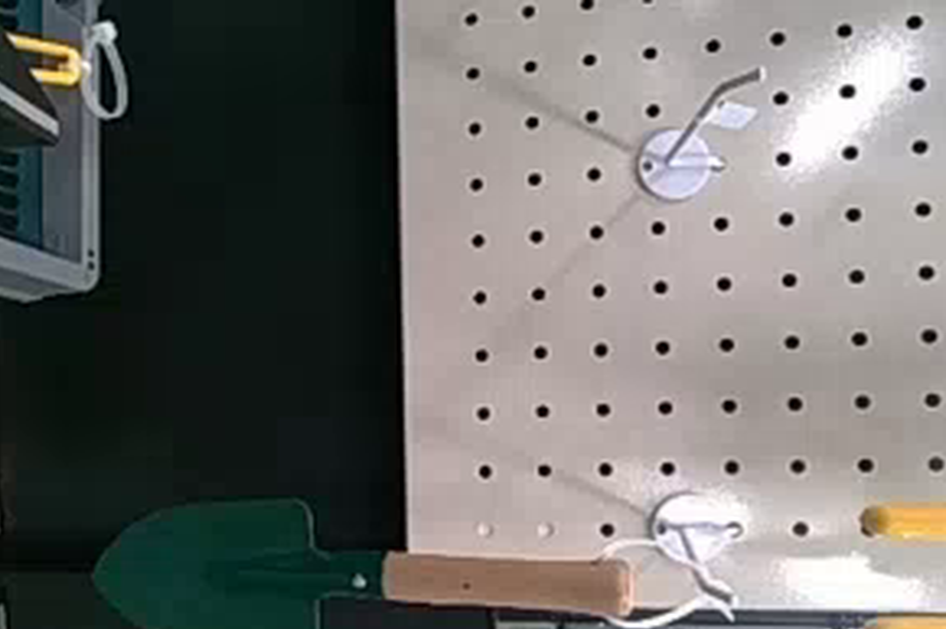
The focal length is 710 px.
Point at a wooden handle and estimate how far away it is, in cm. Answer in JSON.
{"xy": [579, 588], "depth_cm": 24.3}
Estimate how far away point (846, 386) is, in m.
0.322
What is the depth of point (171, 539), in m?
0.286
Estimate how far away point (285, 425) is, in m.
0.397
